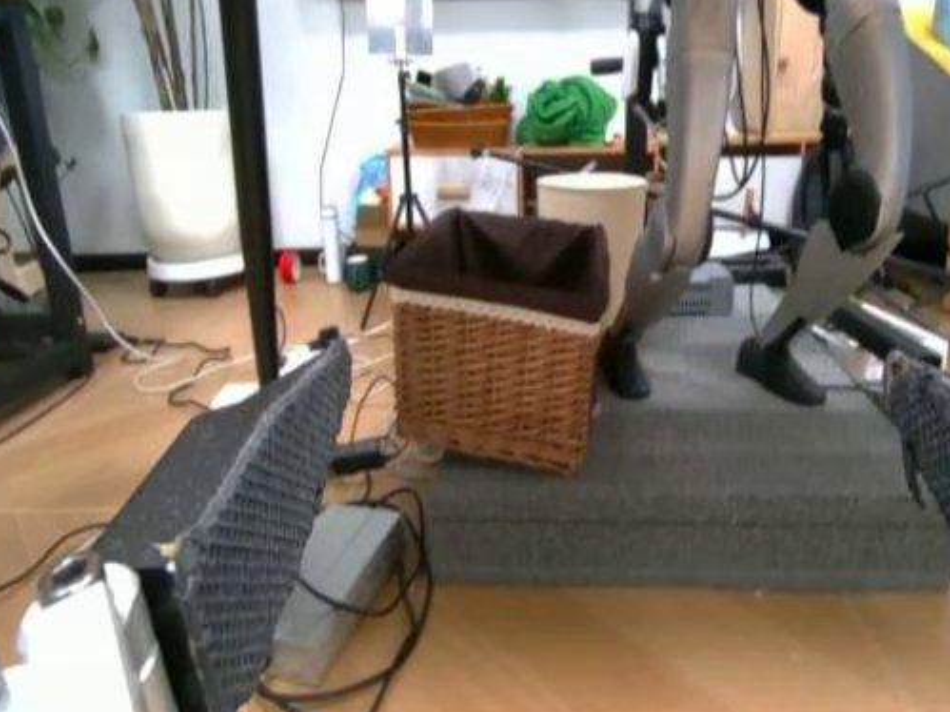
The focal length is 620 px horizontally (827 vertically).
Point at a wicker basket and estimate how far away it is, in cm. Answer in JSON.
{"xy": [494, 379], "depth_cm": 90.4}
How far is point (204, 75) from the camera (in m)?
2.317
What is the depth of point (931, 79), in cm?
201.2
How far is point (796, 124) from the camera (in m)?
2.224
